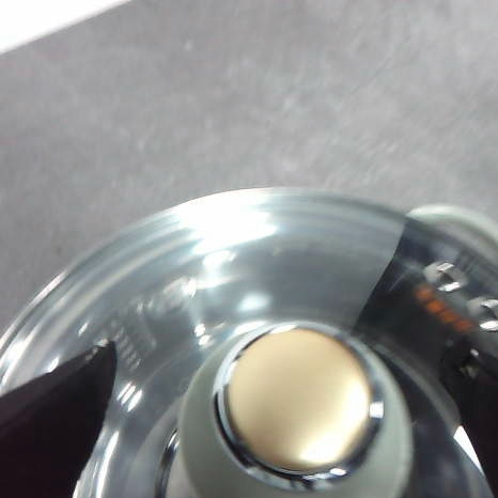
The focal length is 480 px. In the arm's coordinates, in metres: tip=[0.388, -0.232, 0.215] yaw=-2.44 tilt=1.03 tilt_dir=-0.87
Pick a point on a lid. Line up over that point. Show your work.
Lid: at (217, 267)
Where the gripper would land: (281, 368)
Gap right in the picture ≈ -0.034 m
Gap up in the picture ≈ 0.090 m
Picture right, in the arm's axes = (cos(yaw), sin(yaw)) = (cos(-2.44), sin(-2.44)) = (-0.764, -0.645)
Picture up, in the arm's axes = (-sin(yaw), cos(yaw)) = (0.645, -0.764)
Move = gap right * picture right + gap up * picture up = -0.034 * (-0.764, -0.645) + 0.090 * (0.645, -0.764) = (0.084, -0.047) m
Goal = tip + move = (0.388, -0.232) + (0.084, -0.047) = (0.472, -0.279) m
Distance to move = sqrt(0.084^2 + (-0.047)^2) = 0.096 m
Already lined up (within 0.02 m)? 0.096 >= 0.02, so no
